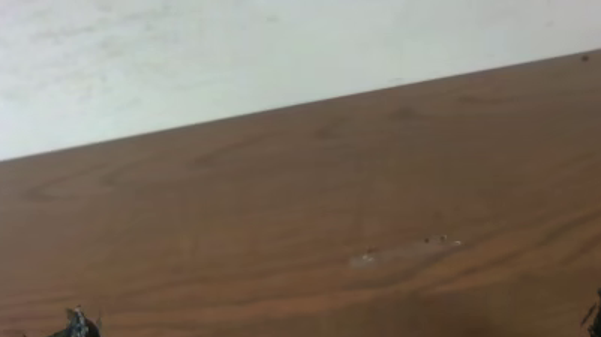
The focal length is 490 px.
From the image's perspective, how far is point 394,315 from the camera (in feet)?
1.00

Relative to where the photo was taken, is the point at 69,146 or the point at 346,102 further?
the point at 69,146

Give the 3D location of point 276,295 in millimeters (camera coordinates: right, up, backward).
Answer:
(-16, -89, -342)

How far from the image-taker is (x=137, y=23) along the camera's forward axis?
56.8cm

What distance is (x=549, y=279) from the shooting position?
30.2cm

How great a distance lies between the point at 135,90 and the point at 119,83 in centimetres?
2.0

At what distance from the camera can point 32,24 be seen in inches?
22.38

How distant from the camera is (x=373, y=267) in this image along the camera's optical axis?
346mm

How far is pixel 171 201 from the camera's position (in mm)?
482

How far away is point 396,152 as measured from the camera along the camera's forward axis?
0.47 meters

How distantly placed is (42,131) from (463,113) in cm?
51.3

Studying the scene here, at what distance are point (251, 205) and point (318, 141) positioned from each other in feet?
0.39

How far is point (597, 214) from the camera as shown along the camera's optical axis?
13.43 inches

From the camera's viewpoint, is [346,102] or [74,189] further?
[346,102]

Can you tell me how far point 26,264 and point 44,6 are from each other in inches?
11.49

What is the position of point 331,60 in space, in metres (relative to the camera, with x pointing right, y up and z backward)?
(0.039, 0.130, -0.590)

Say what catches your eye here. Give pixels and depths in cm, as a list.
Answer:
- small light scuff [402, 255]: 35.0 cm
- pale wall [307, 0]: 55.6 cm

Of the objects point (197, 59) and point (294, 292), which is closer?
point (294, 292)
